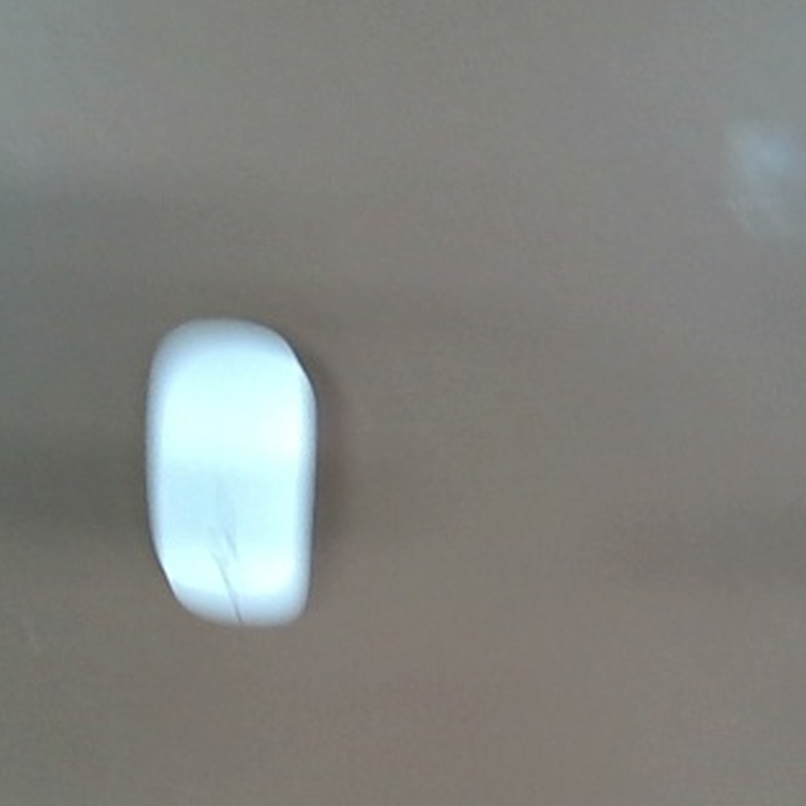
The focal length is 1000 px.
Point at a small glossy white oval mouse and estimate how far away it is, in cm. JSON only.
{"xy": [232, 401], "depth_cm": 38.1}
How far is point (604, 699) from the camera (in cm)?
43.2
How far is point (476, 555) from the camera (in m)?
0.41
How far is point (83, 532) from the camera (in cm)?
40.9
